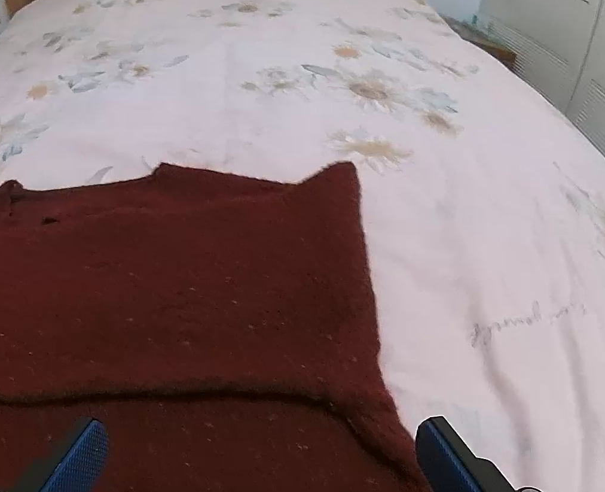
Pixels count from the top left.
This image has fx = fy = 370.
greater camera distance (point (x=31, y=403), point (x=459, y=38)):
point (x=459, y=38)
point (x=453, y=201)–point (x=73, y=300) distance:
32 centimetres
excess range of point (x=333, y=188) relative to point (x=73, y=300):
5 centimetres
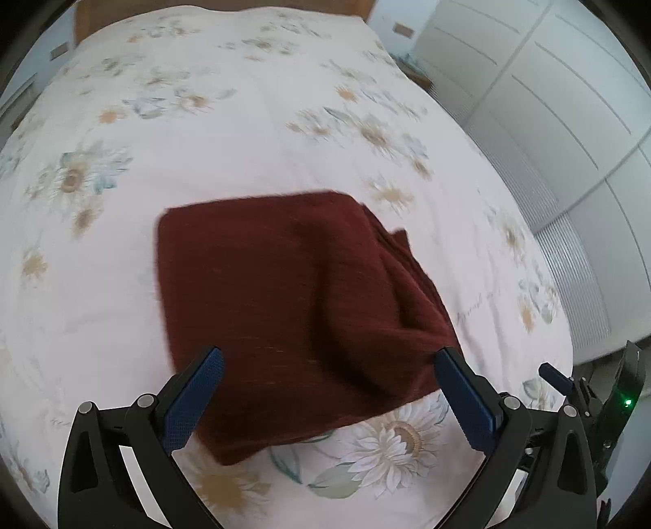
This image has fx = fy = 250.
greater camera distance (point (x=298, y=446), point (x=491, y=218)):
point (x=491, y=218)
point (x=125, y=353)–point (x=415, y=75) distance:
184 centimetres
excess range of point (x=466, y=115) relative to point (x=341, y=429):
93 centimetres
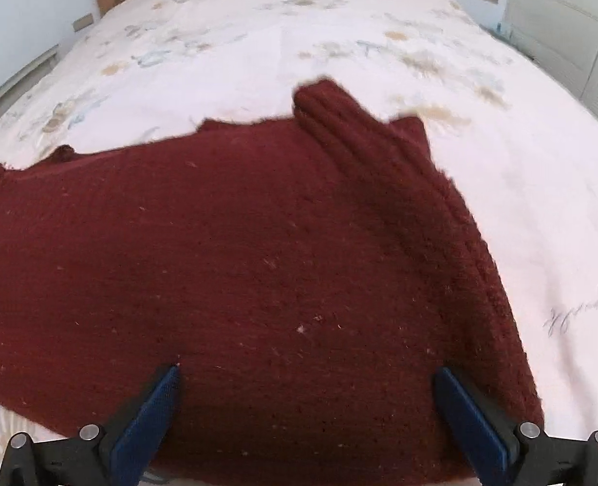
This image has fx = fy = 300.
greater camera distance (point (x=144, y=451), point (x=199, y=74)):
point (x=199, y=74)
point (x=85, y=331)–point (x=118, y=370) distance:
3 centimetres
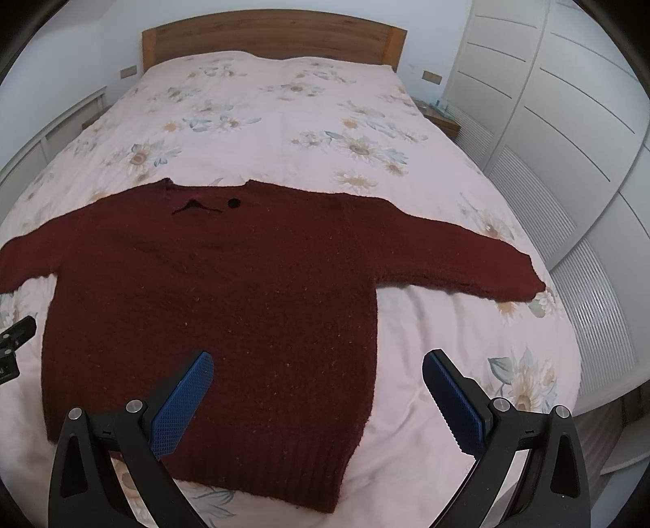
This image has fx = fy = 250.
greater camera distance (point (x=400, y=293), point (x=248, y=433)):
point (x=400, y=293)
point (x=330, y=185)–point (x=439, y=161) distance:
42 centimetres
